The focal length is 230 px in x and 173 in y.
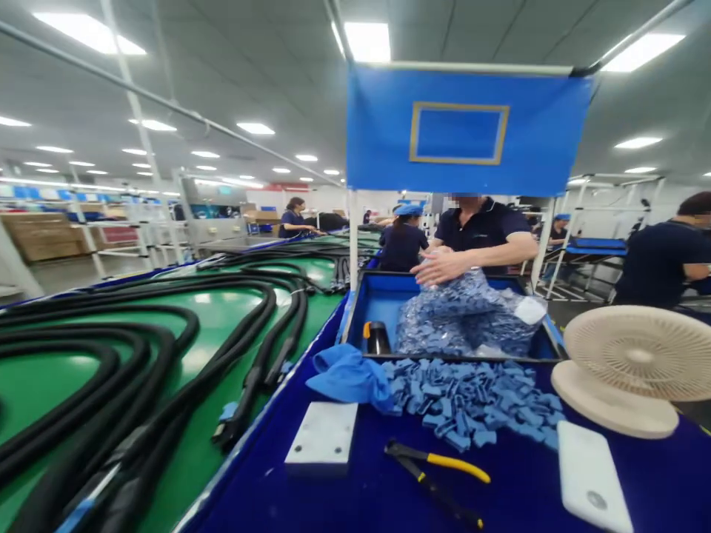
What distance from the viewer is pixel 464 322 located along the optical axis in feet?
2.406

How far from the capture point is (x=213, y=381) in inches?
26.15

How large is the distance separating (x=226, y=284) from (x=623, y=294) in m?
3.676

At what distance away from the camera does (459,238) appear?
1.111 meters

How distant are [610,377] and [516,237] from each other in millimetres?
571

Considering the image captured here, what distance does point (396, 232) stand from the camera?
196.4 centimetres

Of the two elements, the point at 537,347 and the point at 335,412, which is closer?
the point at 335,412

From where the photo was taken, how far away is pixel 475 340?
0.709m

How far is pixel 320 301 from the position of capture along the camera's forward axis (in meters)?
1.252

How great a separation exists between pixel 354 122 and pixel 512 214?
0.779m

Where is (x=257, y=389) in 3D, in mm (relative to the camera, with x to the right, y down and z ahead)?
(-221, 384, 607)

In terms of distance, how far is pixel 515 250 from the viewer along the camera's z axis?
0.626 meters

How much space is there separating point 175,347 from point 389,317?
2.266 ft

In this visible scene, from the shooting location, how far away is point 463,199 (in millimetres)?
1015

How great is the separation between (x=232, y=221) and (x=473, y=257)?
3.692 metres

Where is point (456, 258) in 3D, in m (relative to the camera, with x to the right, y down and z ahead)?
(0.286, -0.029, 0.613)

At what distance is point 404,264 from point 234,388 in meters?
1.649

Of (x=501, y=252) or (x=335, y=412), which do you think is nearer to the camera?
(x=335, y=412)

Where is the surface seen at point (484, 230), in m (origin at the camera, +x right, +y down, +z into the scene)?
(0.602, -0.224, 0.987)

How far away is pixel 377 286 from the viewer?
1038 millimetres
